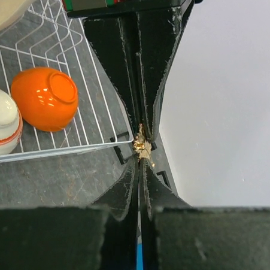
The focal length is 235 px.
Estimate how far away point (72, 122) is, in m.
0.473
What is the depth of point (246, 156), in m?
0.657
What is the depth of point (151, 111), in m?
0.145
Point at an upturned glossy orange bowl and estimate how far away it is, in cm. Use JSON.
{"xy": [45, 98], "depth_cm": 35.7}
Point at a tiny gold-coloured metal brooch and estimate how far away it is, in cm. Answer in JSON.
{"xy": [142, 146], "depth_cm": 15.1}
